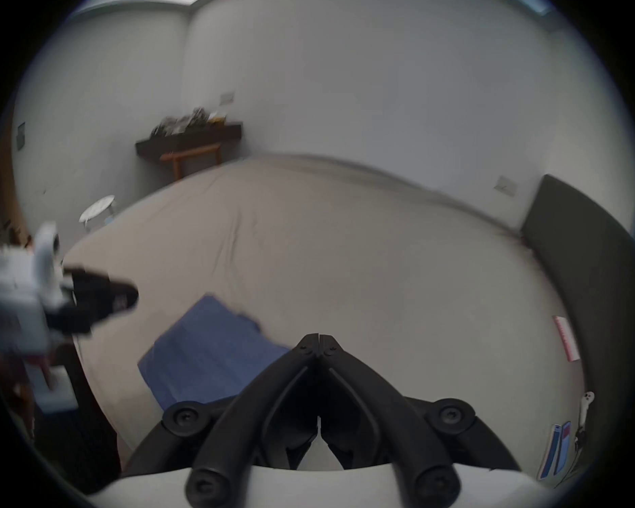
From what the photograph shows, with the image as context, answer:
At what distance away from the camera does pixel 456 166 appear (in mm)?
908

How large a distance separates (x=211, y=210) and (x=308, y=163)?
74.4cm

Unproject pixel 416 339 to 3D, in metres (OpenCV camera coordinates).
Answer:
(0.170, 0.147, 0.283)

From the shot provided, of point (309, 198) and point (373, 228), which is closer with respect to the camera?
point (373, 228)

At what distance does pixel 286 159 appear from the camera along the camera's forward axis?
116.7cm

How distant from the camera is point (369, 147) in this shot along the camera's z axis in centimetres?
108.0

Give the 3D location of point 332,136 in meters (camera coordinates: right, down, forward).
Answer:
(0.101, -0.776, 1.128)

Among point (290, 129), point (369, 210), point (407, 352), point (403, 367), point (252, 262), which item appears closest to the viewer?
point (403, 367)

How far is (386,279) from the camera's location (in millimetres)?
394

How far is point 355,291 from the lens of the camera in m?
0.361

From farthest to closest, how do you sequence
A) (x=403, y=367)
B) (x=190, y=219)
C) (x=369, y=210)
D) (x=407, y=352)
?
(x=369, y=210)
(x=190, y=219)
(x=407, y=352)
(x=403, y=367)

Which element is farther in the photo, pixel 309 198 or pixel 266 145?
pixel 266 145

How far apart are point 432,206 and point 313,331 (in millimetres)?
847

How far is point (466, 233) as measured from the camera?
0.637 metres

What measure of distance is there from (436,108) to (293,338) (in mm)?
1315

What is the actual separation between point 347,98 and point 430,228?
0.960 meters

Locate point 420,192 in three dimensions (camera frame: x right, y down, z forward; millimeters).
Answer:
(573, -345, 947)

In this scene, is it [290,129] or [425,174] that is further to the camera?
[290,129]

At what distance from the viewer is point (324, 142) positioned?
1.170 m

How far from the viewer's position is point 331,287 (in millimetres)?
362

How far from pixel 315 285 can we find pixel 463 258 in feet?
1.597

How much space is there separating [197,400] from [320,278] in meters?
0.297

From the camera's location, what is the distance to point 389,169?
111.1 cm
